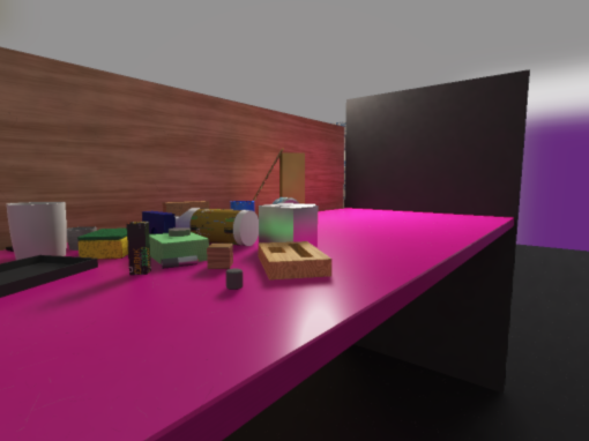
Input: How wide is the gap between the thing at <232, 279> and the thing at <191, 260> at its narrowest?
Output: 120 millimeters
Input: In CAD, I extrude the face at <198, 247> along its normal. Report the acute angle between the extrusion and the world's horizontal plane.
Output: 0°
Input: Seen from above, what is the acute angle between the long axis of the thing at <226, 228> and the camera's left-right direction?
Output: 26°
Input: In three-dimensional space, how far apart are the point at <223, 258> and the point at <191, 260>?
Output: 55 millimeters
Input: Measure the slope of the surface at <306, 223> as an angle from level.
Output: 90°
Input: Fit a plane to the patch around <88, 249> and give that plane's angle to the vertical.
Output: 0°
